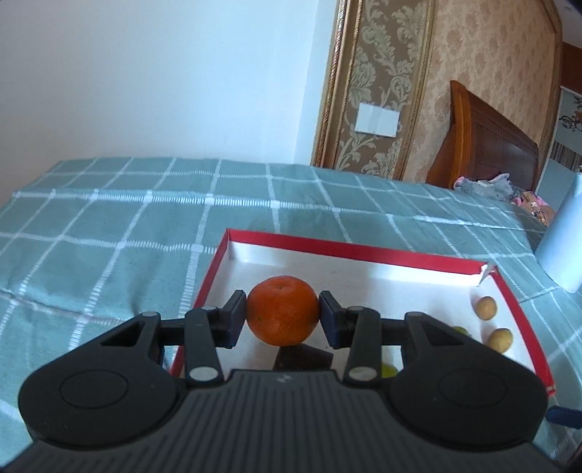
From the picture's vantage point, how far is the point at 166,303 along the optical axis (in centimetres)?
20.3

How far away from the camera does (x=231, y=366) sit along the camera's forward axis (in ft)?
0.546

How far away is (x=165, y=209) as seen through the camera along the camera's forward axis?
32.3cm

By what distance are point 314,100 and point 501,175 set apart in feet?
3.951

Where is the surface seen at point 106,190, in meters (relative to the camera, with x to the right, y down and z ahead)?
(-0.263, -0.059, 0.338)

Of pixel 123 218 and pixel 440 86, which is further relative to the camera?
pixel 440 86

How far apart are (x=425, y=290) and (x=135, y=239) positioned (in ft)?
1.037

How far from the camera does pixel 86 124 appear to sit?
52.1 cm

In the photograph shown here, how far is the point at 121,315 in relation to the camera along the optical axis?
0.182 metres

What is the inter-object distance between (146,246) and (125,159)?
11.81 inches

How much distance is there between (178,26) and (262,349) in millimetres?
699

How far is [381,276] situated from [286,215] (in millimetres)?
149

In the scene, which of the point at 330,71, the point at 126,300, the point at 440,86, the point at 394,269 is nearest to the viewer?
the point at 126,300

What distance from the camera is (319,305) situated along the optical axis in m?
0.135

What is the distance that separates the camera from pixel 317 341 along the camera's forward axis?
194 mm

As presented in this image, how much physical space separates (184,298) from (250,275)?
0.212 ft

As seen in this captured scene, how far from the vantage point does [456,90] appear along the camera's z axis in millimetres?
823

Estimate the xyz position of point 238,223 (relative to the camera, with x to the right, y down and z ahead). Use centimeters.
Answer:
(-5.5, -0.8, 32.0)

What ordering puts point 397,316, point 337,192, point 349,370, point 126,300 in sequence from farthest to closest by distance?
point 337,192
point 397,316
point 126,300
point 349,370

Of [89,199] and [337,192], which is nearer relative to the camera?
[89,199]

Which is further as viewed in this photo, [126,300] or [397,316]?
[397,316]

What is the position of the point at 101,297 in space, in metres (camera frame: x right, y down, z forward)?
(-0.157, 0.058, 0.190)

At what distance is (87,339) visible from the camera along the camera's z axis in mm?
154
